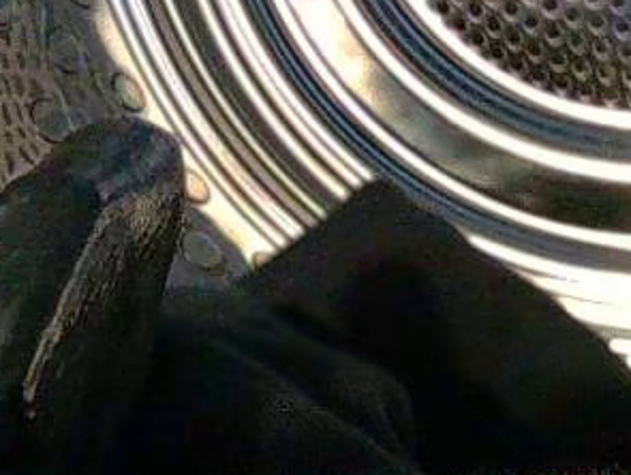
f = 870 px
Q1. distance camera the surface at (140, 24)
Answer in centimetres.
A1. 46.9 centimetres

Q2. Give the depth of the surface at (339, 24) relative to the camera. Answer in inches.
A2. 19.5 inches

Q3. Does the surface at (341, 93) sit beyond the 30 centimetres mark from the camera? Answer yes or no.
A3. yes

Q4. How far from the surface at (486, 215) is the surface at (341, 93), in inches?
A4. 4.3 inches

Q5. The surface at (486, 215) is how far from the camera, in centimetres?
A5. 48.3 centimetres

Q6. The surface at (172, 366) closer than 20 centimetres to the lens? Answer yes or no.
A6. yes

